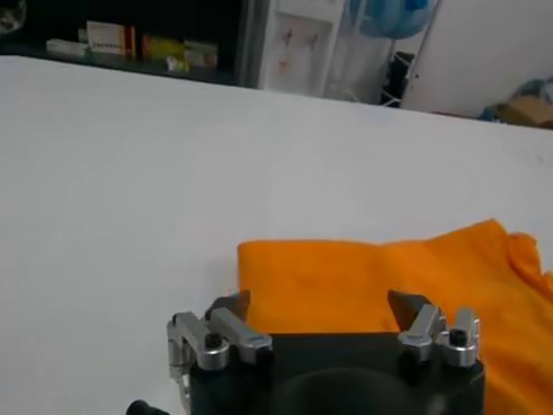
Can you tell how much farther the camera is from the point at [206, 187] than from the T-shirt @ [472, 276] in millimeters? Answer: 92
I need the actual distance from the point at [175, 112] to the T-shirt @ [472, 276], not the on-screen one. I need it in millimeters. Answer: 402
For the point at [375, 232] and the point at [175, 112], whose distance to the camera is larger? Answer: point at [175, 112]
What's farther from the viewpoint: the point at [552, 266] or the point at [489, 297]? Answer: point at [552, 266]
Of the point at [39, 159] and the point at [157, 148], which sits deeper in the scene? Answer: point at [157, 148]
